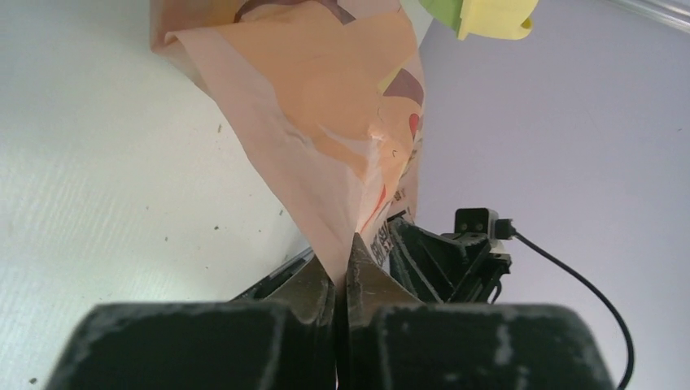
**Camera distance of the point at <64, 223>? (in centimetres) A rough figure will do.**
14 centimetres

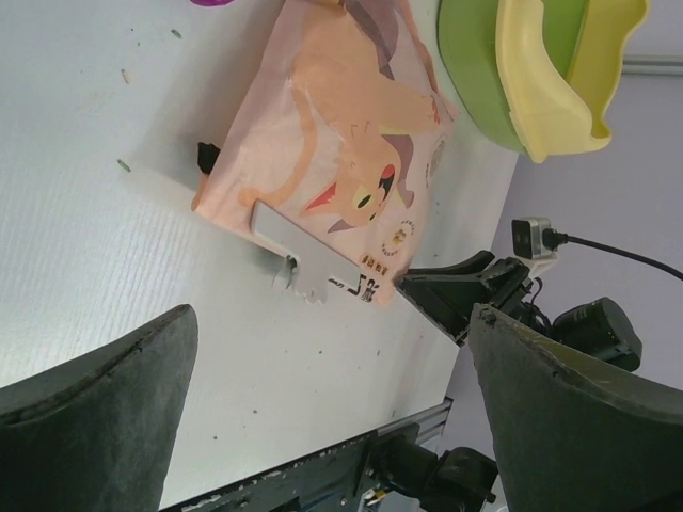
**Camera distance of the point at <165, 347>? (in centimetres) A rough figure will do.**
12 centimetres

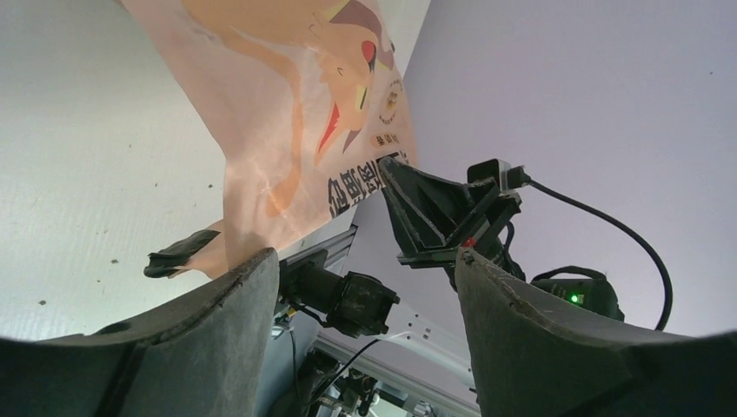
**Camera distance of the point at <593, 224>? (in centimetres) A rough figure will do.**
77 centimetres

